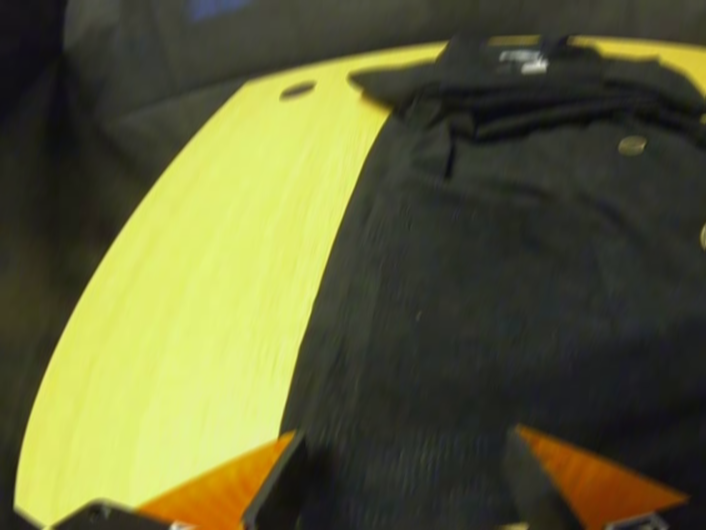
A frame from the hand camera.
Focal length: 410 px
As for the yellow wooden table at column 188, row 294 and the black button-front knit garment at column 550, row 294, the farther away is the yellow wooden table.
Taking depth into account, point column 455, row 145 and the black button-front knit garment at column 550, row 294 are 16cm apart.
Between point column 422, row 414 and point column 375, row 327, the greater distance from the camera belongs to point column 375, row 327.
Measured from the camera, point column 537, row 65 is 35cm away.
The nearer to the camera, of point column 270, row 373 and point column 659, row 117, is point column 270, row 373.
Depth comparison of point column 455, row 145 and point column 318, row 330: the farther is point column 455, row 145.
